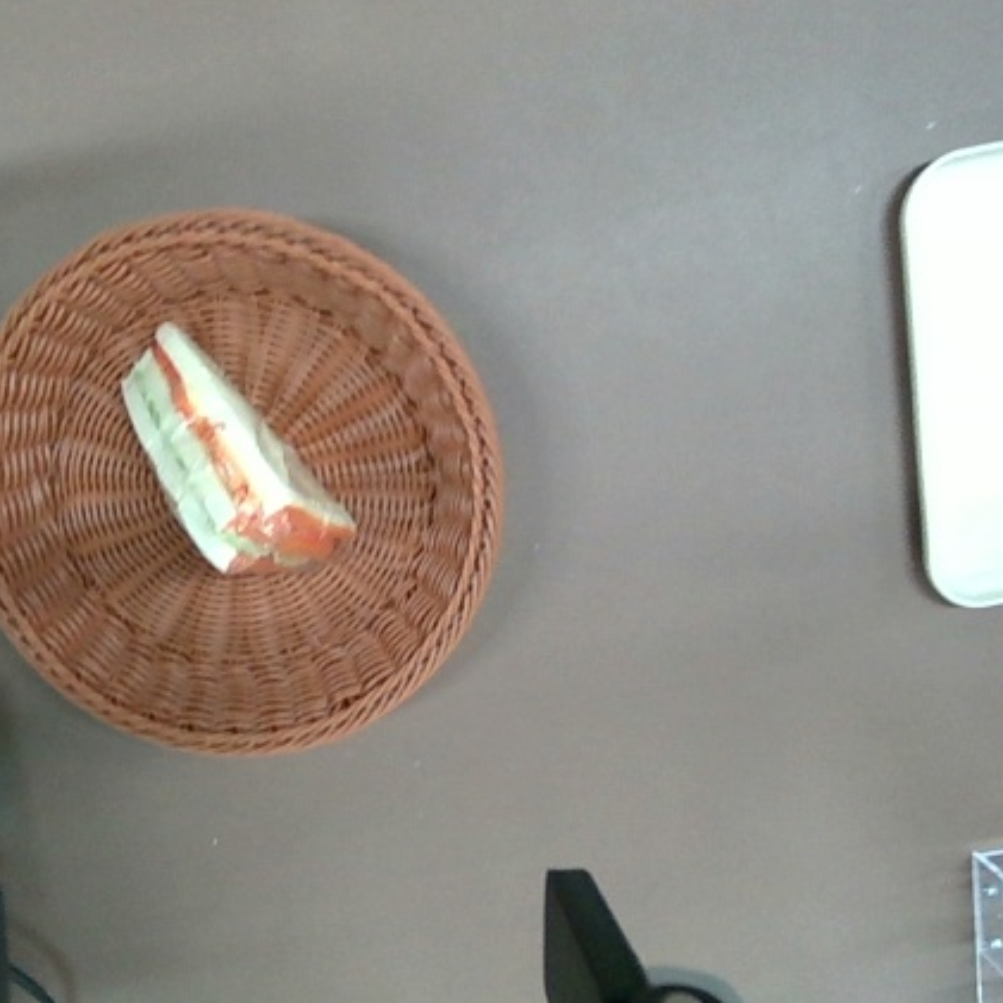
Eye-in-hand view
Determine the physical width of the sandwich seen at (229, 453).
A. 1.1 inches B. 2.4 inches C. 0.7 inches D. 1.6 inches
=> B
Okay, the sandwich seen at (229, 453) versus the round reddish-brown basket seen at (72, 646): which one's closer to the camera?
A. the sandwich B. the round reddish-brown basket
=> A
